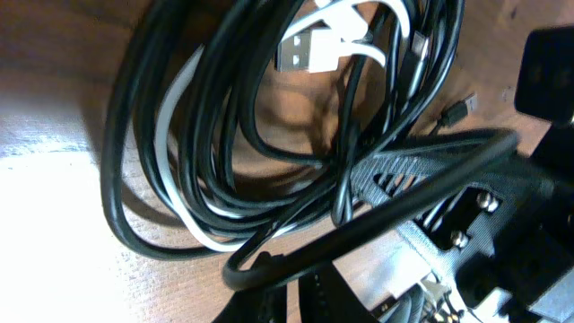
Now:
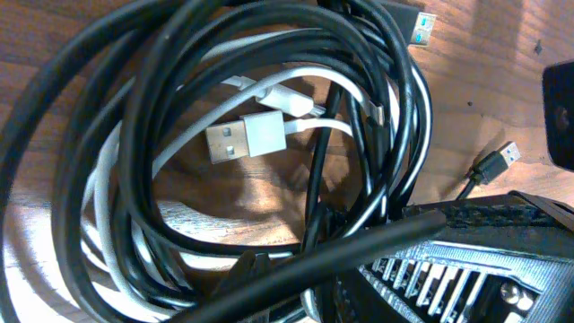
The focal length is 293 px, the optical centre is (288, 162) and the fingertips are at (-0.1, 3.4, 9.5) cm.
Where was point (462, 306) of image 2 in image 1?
[445, 210]
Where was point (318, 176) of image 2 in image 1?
[351, 99]
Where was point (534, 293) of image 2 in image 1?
[500, 200]
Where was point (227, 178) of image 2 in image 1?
[277, 89]
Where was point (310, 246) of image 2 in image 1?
[351, 159]
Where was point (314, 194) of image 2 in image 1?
[347, 115]
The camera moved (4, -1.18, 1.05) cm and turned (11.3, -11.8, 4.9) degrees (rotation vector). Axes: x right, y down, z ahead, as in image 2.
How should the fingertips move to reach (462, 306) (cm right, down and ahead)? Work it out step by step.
Match in image 1: (445, 210)
Lens distortion: small
Corrected for the turn = (445, 210) rotated by (-11.3, 11.8, -4.9) degrees = (553, 265)
Disparity in x = 553 − 462 = 91 px
Pixels from centre = 553 − 288 = 265 px
Depth = (focal length × move right − pixels from centre × move ahead) / disparity = (293 × 4 − 265 × 1.05) / 91 = (1172 − 278.25) / 91 = 893.75 / 91 = 9.8 cm
Right of the camera = (x − centre x) × depth / focal length = (462 − 288) × 9.8 / 293 = 5.8 cm
Down from the camera = (y − centre y) × depth / focal length = (306 − 162) × 9.8 / 293 = 4.8 cm
From the fingertips = (right, down, depth) − fingertips = (5.8, 4.8, 9.8) − (-0.1, 3.4, 9.5) = (5.9, 1.4, 0.3) cm
Between the fingers? no
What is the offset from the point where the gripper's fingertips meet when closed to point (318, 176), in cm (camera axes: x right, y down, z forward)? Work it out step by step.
Match in image 1: (351, 99)
Lens distortion: small
Corrected for the turn = (351, 99) rotated by (-11.3, 11.8, -4.9) degrees = (412, 148)
Disparity in x = 412 − 318 = 94 px
Pixels from centre = 412 − 288 = 124 px
Depth = (focal length × move right − pixels from centre × move ahead) / disparity = (293 × 4 − 124 × 1.05) / 94 = (1172 − 130.2) / 94 = 1041.8 / 94 = 11.1 cm
Right of the camera = (x − centre x) × depth / focal length = (318 − 288) × 11.1 / 293 = 1.1 cm
Down from the camera = (y − centre y) × depth / focal length = (176 − 162) × 11.1 / 293 = 0.5 cm
From the fingertips = (right, down, depth) − fingertips = (1.1, 0.5, 11.1) − (-0.1, 3.4, 9.5) = (1.2, -2.9, 1.6) cm
Between the fingers? no
